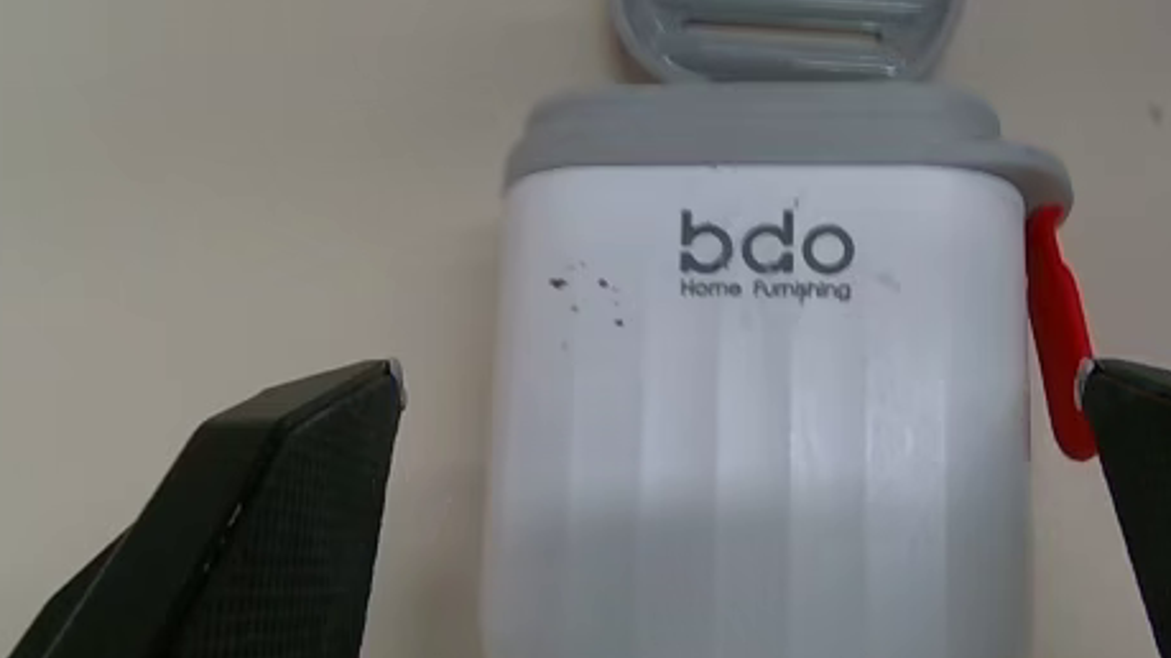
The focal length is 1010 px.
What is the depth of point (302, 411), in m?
0.079
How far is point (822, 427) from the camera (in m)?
0.100
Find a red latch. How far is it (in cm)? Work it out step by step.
Pixel: (1054, 294)
Edges: (1039, 212), (1085, 460)
Size in pixels = √((1085 − 1039)² + (460 − 212)²) = 252 px
Actual size ≈ 2.9 cm
Depth = focal length × actual size ÷ size in pixels = 1010 × 2.9 ÷ 252 = 11.6 cm
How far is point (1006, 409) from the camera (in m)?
0.102
